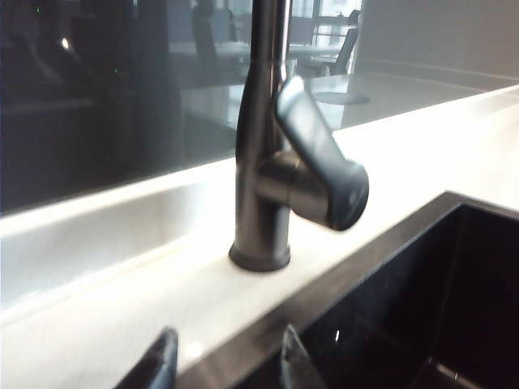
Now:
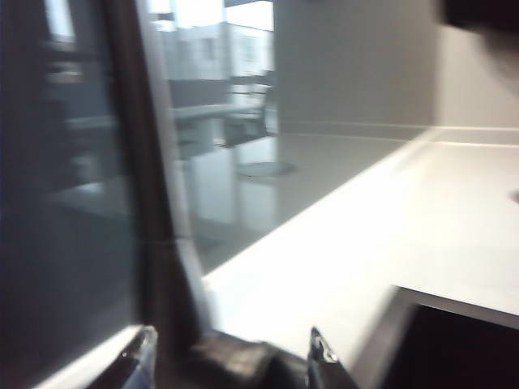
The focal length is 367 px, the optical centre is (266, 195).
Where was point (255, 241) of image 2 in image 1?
hidden
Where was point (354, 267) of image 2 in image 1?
[413, 177]
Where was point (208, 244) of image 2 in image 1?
hidden
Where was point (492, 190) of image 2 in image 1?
out of view
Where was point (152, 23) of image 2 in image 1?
out of view
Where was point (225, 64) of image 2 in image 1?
out of view
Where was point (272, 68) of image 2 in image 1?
out of view
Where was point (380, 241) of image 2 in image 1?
[443, 163]
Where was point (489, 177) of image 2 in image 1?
out of view
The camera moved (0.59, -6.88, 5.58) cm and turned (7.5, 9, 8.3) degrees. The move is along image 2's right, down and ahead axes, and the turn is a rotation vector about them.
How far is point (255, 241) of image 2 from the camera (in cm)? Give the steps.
In image 1: hidden, so can't triangulate
Depth ≈ 39.9 cm
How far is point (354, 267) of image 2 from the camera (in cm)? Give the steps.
In image 1: (413, 177)
Lens distortion: small
Without the rotation = (413, 177) rotated by (-7.5, -9, -8.3) degrees = (349, 209)
Disparity in y = 209 - 267 = -58 px
Pixels from centre = 209 - 195 = 14 px
Depth = (focal length × move down - pixels from centre × move ahead) / disparity = (367 × (-6.88) - 14 × 5.58) / (-58) = (-2524.96 - 78.12) / (-58) = -2603.08 / (-58) = 44.9 cm
